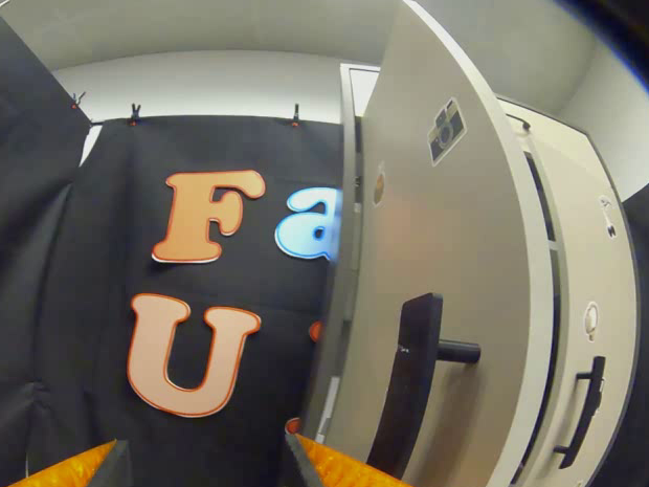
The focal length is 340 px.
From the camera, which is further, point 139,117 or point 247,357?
point 139,117

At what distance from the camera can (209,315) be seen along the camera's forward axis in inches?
28.95

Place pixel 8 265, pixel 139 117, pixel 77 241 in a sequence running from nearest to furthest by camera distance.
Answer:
1. pixel 8 265
2. pixel 77 241
3. pixel 139 117

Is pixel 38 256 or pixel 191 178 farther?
pixel 191 178

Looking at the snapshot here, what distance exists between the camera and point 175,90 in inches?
45.41

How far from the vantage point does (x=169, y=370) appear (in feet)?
2.206

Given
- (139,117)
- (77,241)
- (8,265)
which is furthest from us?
(139,117)

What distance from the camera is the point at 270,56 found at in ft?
4.416

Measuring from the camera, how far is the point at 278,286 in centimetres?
80.7

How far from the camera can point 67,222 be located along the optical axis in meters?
0.706

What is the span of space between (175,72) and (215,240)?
100.8cm

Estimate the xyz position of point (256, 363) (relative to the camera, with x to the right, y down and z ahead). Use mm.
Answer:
(-146, 316, 718)

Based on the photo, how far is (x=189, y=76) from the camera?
120.9 centimetres

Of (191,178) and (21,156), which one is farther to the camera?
(191,178)

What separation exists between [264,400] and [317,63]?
152.2 cm

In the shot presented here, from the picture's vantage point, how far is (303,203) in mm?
918

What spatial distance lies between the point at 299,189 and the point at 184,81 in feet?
2.669

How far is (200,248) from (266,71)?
990 millimetres

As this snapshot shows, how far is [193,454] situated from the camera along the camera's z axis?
608 millimetres

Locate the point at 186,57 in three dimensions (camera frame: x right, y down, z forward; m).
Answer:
(-0.538, -1.044, 1.286)

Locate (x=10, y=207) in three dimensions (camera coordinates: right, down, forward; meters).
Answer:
(-0.709, -0.135, 0.529)

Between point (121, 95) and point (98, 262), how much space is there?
35.63 inches

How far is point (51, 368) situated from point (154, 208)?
1.886 feet
